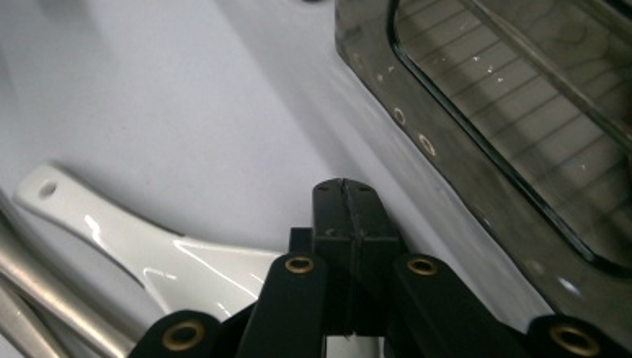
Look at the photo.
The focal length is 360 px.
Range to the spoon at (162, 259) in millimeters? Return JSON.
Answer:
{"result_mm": 94}
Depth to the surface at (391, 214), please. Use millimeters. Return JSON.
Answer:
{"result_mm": 119}
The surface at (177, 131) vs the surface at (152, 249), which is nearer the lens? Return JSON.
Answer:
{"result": "surface at (152, 249)"}
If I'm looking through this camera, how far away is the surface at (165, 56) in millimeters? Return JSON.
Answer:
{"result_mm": 151}
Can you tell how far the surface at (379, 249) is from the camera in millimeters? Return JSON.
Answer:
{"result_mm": 73}
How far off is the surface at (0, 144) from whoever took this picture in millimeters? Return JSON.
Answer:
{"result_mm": 138}
